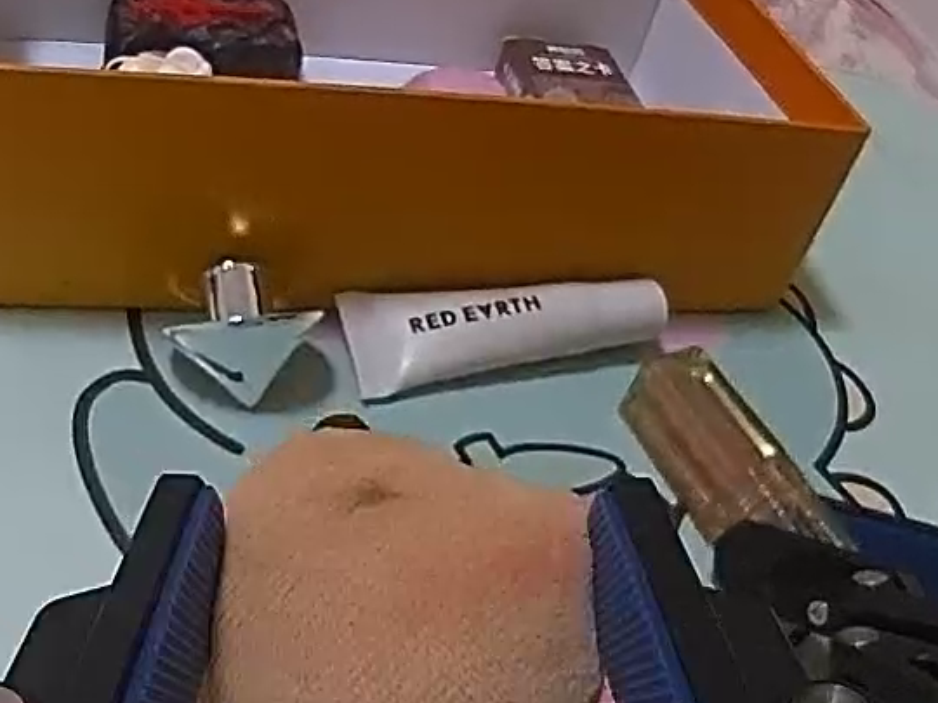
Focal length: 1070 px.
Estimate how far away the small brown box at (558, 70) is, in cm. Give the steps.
Real size: about 4.5 cm
Opposite edges: (496, 64), (627, 78)
Apparent size = sqrt((627 - 496)^2 + (78 - 64)^2) = 132 px
Distance from the camera = focal length * real size / apparent size = 1070 * 4.5 / 132 = 36.5 cm
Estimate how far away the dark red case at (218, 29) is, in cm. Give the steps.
Real size: about 5.8 cm
Opposite edges: (106, 19), (298, 37)
Apparent size = sqrt((298 - 106)^2 + (37 - 19)^2) = 193 px
Distance from the camera = focal length * real size / apparent size = 1070 * 5.8 / 193 = 32.2 cm
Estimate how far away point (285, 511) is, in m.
0.13
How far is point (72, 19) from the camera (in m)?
0.33
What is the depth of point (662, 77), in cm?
37.2
